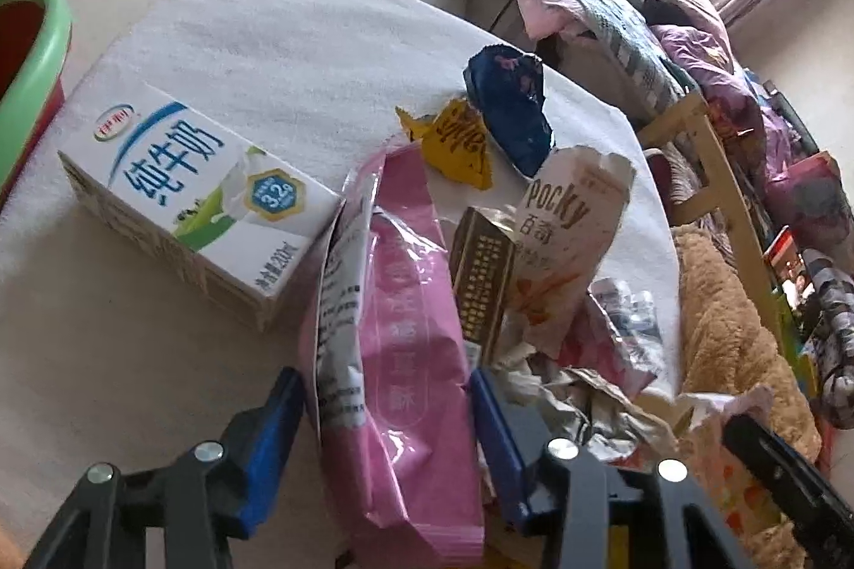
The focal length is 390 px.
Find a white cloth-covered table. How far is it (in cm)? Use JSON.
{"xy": [276, 45], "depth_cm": 21.4}
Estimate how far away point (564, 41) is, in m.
0.528
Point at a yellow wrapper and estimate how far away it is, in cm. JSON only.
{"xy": [456, 143], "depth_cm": 20.3}
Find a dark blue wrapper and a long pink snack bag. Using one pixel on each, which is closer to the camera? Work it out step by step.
Dark blue wrapper: at (507, 109), depth ≈ 23.9 cm
Long pink snack bag: at (402, 361), depth ≈ 10.7 cm
Compare the depths: 10.7 < 23.9
Closer to the camera: long pink snack bag
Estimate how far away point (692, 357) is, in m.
0.245
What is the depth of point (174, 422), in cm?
12.3
